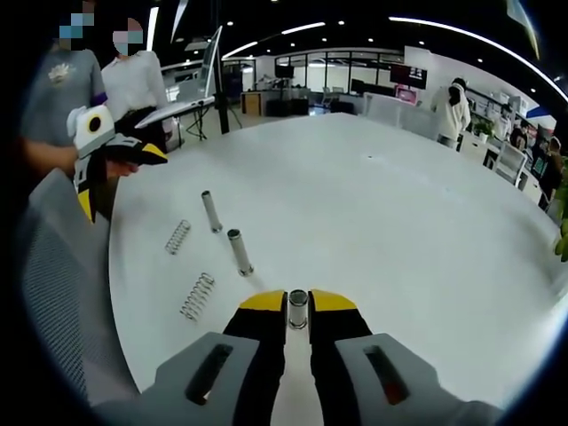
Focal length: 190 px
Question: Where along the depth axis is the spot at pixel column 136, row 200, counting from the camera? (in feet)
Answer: 1.0

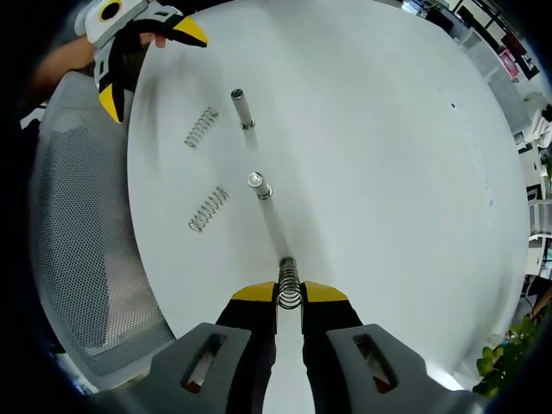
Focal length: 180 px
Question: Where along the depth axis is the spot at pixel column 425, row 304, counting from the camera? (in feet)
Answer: 0.6

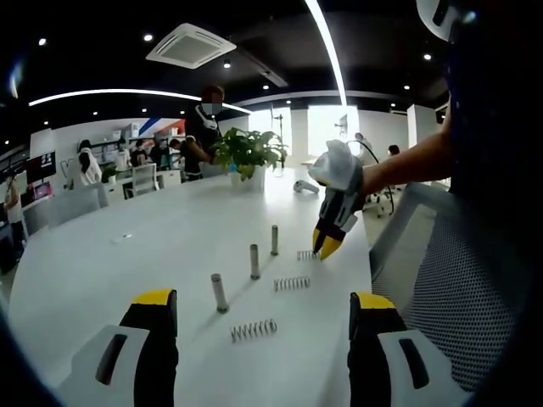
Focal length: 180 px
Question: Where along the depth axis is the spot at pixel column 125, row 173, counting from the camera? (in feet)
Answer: 7.5

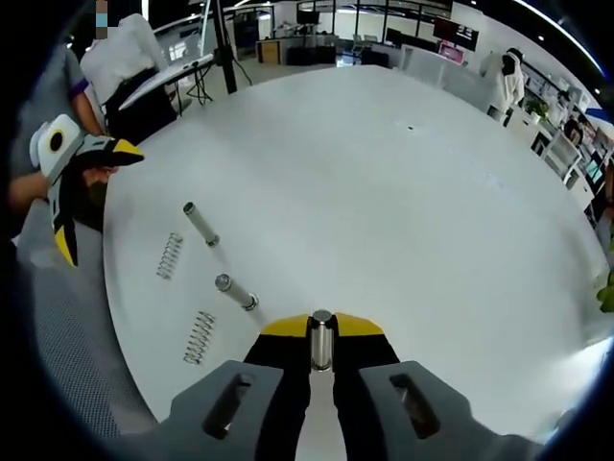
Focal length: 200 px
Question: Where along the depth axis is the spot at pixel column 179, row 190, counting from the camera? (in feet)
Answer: 0.8

